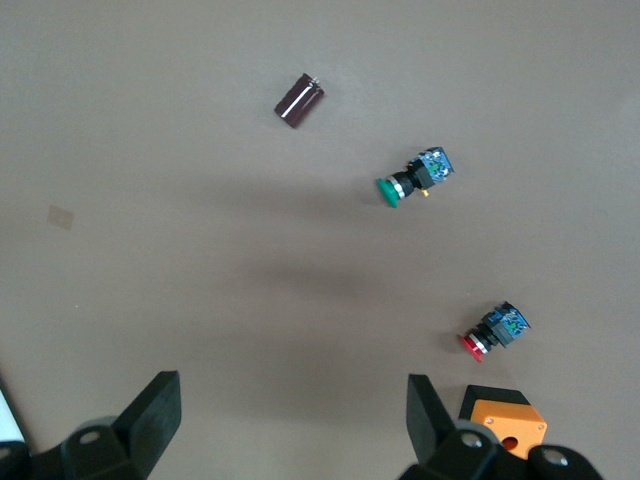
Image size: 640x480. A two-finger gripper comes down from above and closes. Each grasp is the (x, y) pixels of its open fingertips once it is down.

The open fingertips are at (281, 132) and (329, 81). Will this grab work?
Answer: Yes

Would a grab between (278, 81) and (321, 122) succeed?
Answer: Yes

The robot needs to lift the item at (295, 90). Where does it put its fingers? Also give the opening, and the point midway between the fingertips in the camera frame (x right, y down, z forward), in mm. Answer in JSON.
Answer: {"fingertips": [[282, 85], [316, 118]], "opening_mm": 51, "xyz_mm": [-25, -153, 425]}

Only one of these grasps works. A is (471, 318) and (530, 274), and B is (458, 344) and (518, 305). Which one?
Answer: B

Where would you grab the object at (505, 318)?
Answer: [[460, 347], [517, 304]]

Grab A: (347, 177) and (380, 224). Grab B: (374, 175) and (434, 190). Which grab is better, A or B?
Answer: B

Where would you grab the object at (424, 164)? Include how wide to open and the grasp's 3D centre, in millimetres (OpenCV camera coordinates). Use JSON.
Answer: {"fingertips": [[400, 155], [427, 201]], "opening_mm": 62, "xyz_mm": [105, -72, 445]}

